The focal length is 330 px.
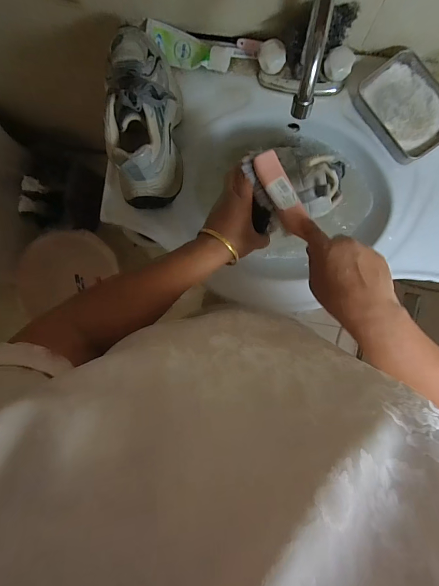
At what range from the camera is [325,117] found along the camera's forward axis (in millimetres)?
552

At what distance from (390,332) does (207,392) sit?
186mm

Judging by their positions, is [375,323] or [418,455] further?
[375,323]

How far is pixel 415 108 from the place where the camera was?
508 mm

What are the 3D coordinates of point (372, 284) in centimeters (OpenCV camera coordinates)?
(14.3, -0.8, 30.5)

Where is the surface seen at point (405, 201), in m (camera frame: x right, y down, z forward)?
(0.299, -0.147, 0.528)

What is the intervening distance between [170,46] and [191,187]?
22.4 cm

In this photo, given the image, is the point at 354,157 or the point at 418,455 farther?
the point at 354,157

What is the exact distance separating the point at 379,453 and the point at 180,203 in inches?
19.09

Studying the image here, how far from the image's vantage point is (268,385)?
0.208m

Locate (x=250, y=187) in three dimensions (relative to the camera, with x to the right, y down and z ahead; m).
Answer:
(0.040, -0.136, 0.423)

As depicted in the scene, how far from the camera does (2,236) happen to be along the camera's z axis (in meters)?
1.017

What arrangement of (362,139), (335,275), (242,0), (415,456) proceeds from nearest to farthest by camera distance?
(415,456) < (335,275) < (242,0) < (362,139)

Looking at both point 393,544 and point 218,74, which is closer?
point 393,544

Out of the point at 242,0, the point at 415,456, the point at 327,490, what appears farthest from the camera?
the point at 242,0

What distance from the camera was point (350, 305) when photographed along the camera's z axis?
303 millimetres

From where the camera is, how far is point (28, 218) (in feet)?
3.542

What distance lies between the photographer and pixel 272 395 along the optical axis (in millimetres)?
202

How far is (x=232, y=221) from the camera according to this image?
16.49 inches

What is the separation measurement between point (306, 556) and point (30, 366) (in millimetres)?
193

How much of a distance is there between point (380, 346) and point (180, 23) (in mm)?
566

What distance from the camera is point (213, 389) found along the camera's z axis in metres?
0.198

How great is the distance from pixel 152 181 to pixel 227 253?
0.598 feet
